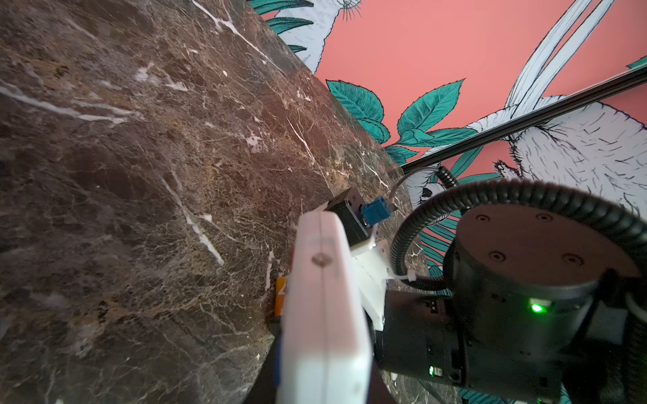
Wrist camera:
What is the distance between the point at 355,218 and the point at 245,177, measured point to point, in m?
About 0.145 meters.

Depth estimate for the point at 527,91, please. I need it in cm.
About 66.2 centimeters.

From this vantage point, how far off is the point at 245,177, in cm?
About 25.6 centimeters.

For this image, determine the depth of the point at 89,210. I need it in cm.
About 14.5 centimeters.

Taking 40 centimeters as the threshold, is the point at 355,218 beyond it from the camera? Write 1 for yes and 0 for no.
0

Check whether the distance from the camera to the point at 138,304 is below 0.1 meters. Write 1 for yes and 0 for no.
0

